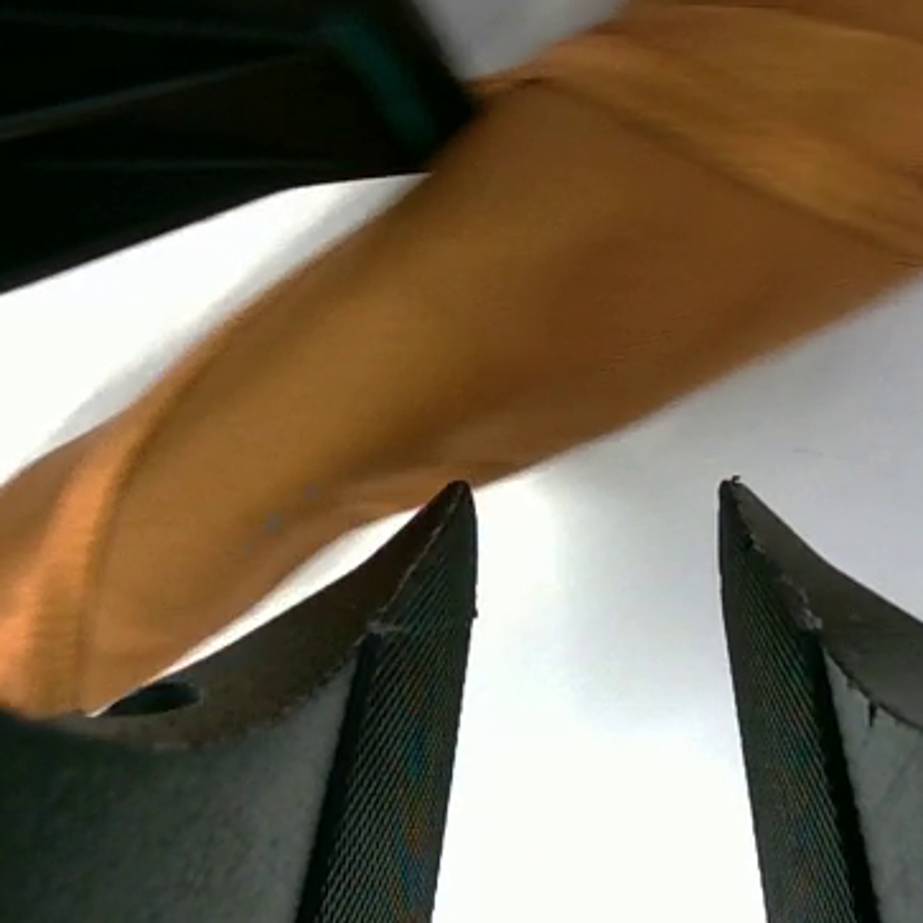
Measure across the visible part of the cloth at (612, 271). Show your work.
Real size ≈ 4.9 cm
Endpoints: (488, 106), (698, 385)
Apparent size = √((698 - 488)² + (385 - 106)²) = 349 px
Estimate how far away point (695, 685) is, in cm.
19.1
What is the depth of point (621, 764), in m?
0.199
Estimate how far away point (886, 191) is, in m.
0.124
